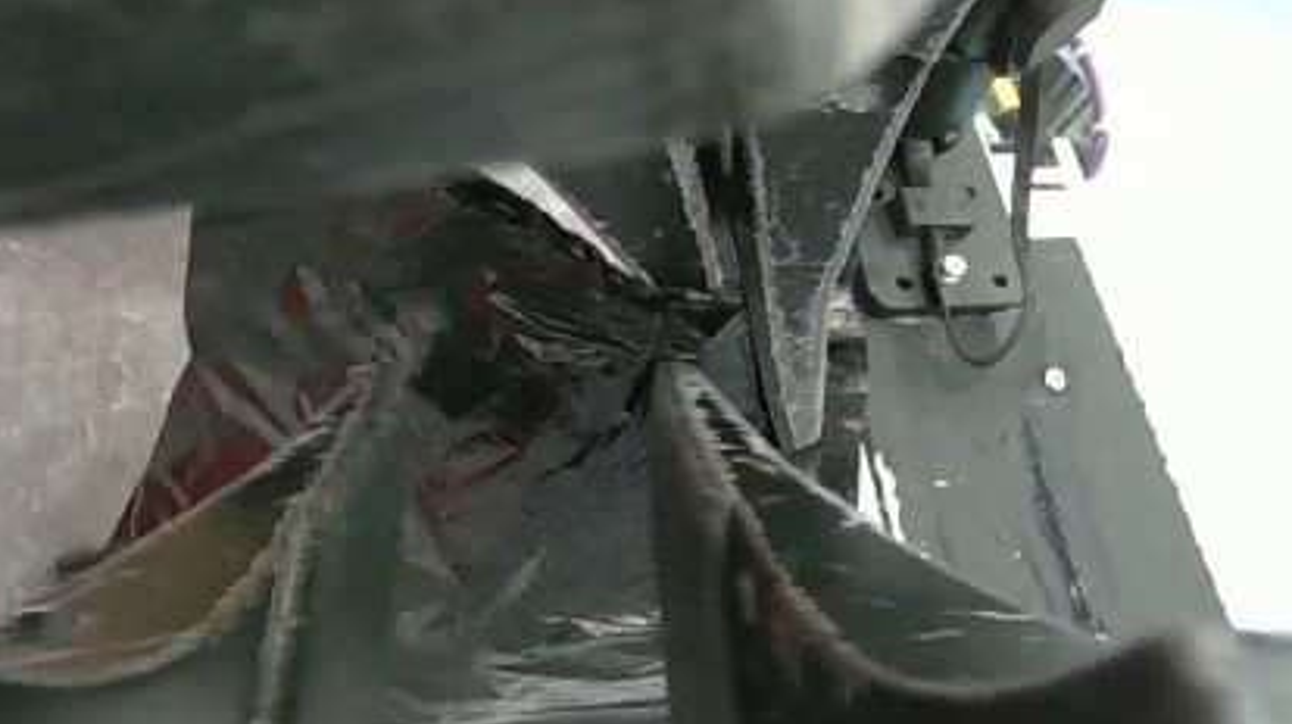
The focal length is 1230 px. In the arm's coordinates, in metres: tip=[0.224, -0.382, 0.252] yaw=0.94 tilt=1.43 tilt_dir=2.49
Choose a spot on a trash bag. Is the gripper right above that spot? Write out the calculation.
Trash bag: pixel (525, 660)
Where the gripper would land: (519, 415)
Error right in the picture ≈ 0.006 m
Error up in the picture ≈ -0.019 m
Picture right, in the arm's axes = (cos(yaw), sin(yaw)) = (cos(0.94), sin(0.94)) = (0.590, 0.808)
Picture up, in the arm's axes = (-sin(yaw), cos(yaw)) = (-0.808, 0.590)
Move = error right × picture right + error up × picture up = 0.006 × (0.590, 0.808) + (-0.019) × (-0.808, 0.590) = (0.019, -0.006) m
Target = tip + move = (0.224, -0.382) + (0.019, -0.006) = (0.243, -0.388) m
Length of the move = √(0.019² + (-0.006)²) = 0.01992 m
Lined up (within 0.02 m)? 0.01992 < 0.02, so yes
